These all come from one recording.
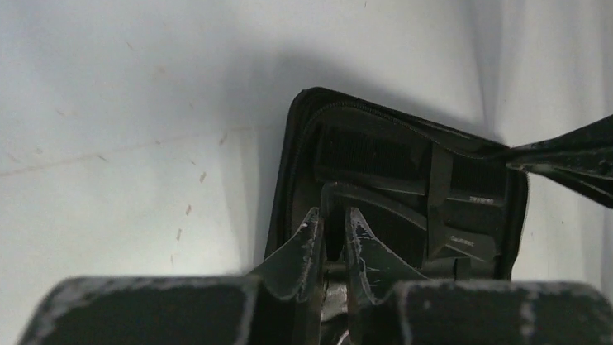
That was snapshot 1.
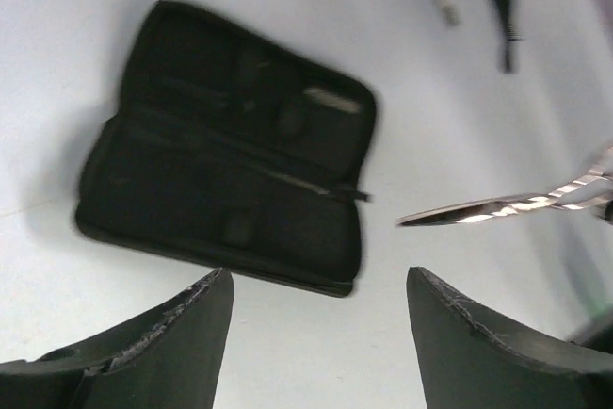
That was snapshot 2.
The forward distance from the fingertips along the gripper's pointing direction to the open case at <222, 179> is 15.7 centimetres.
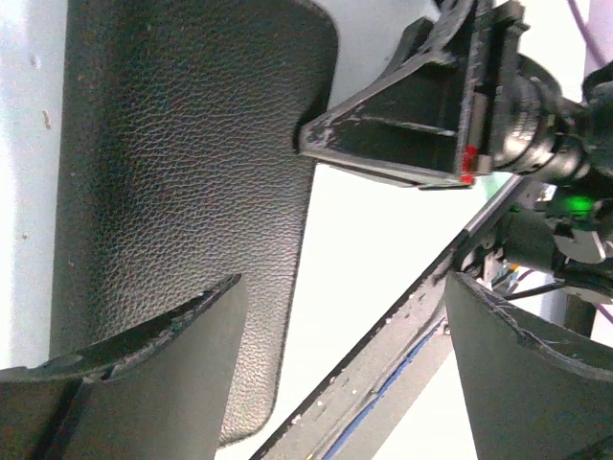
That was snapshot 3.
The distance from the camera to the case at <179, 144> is 16.4 centimetres.
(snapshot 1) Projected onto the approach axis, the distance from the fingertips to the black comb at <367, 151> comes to 6.1 centimetres.
